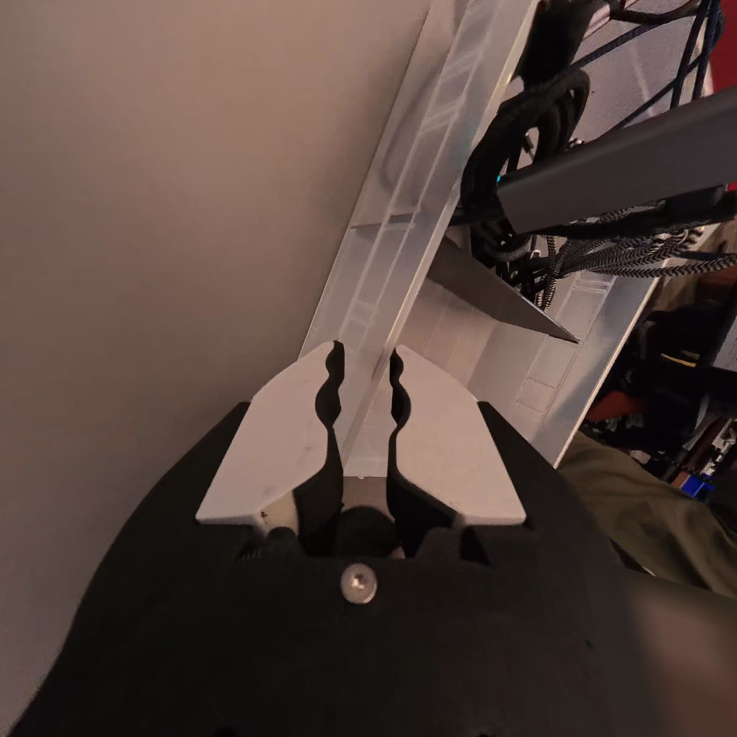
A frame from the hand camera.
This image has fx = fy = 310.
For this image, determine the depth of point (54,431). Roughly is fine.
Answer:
~16 centimeters
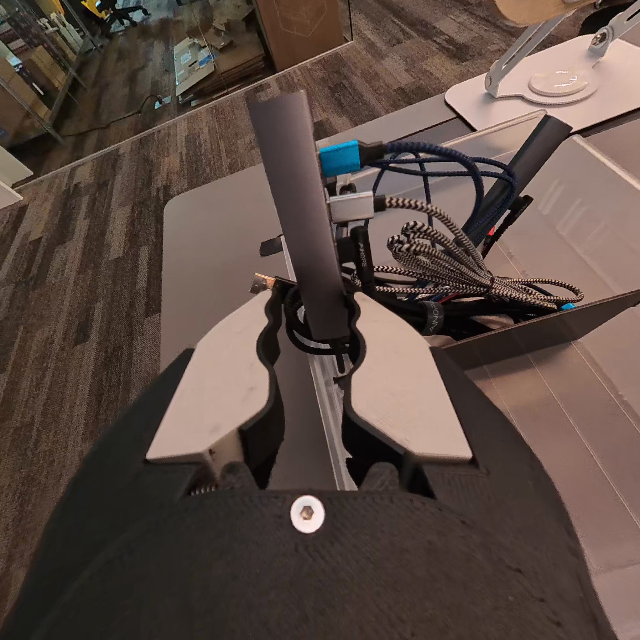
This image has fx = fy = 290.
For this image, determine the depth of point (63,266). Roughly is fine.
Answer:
~166 centimeters
